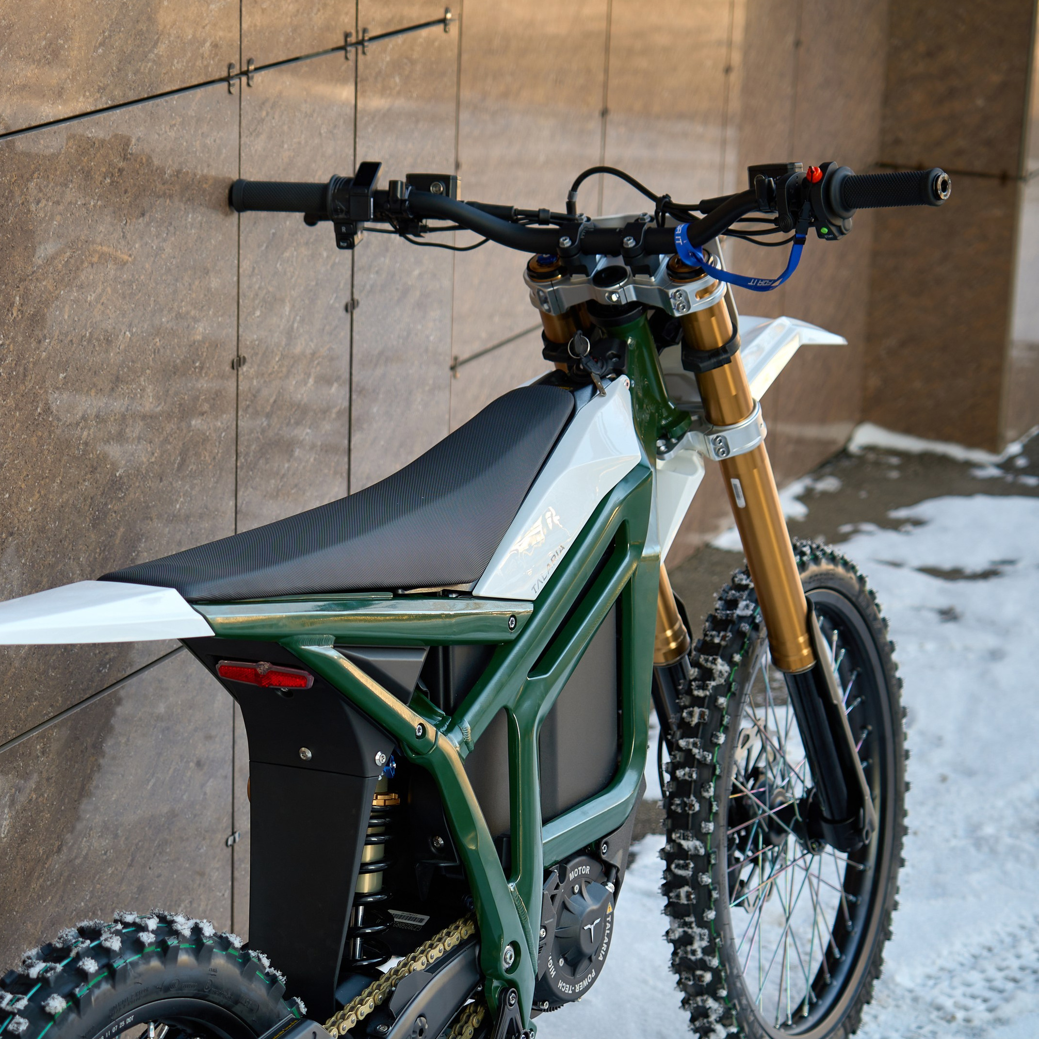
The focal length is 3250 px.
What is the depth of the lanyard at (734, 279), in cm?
330.5
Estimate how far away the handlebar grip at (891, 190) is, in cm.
313.1
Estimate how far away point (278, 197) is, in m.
3.461
